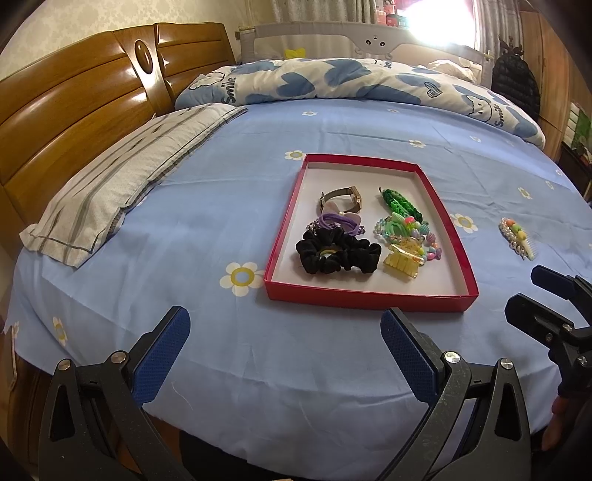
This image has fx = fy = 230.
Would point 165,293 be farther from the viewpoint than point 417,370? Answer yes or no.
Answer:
yes
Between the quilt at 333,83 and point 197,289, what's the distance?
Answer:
90.1 cm
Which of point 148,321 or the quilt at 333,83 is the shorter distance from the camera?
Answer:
point 148,321
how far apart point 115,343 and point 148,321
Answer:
5.3 cm
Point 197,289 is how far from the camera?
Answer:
22.6 cm
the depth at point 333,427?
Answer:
12.7 cm
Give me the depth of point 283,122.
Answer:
59.5 cm
